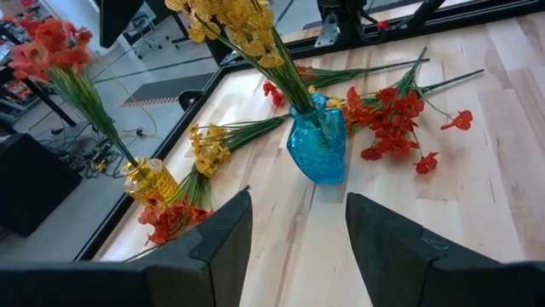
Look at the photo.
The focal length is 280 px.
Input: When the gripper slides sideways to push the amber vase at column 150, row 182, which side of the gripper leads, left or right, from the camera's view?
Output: left
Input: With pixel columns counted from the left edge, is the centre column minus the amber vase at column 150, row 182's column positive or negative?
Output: positive
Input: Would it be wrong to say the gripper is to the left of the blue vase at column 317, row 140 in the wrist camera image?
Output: no
